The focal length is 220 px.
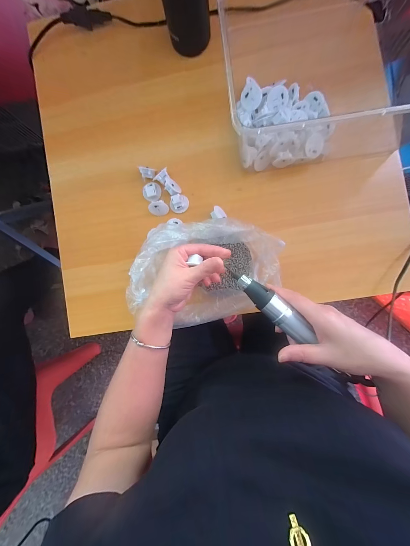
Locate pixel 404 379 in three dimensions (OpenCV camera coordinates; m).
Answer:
(0.203, 0.108, 0.223)

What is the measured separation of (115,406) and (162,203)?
12.02 inches

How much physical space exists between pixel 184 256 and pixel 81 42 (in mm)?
499

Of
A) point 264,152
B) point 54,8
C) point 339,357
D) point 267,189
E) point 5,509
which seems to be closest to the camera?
point 339,357

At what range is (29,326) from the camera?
3.031 feet

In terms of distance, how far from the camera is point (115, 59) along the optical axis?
42.4 centimetres

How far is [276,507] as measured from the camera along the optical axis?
0.546 ft

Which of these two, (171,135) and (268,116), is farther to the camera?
(171,135)

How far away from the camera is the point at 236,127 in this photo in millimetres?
233

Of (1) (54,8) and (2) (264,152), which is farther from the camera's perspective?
(1) (54,8)

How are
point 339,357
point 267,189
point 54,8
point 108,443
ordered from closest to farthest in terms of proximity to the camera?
point 339,357 → point 108,443 → point 267,189 → point 54,8

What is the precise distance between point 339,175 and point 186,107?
297 mm

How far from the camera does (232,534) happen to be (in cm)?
15.7

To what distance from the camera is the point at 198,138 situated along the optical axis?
39.1 cm

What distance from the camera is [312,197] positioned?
0.374 m

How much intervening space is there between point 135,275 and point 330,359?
274mm

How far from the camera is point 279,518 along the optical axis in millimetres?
162

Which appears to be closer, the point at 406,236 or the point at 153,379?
the point at 153,379

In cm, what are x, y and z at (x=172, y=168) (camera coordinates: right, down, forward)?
(-5.9, -19.1, 39.5)

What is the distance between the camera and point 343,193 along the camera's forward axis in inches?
14.28

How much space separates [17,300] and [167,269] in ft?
1.899

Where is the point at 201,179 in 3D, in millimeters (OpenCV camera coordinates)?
(-6, -168, 388)

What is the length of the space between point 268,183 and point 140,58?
1.144 ft
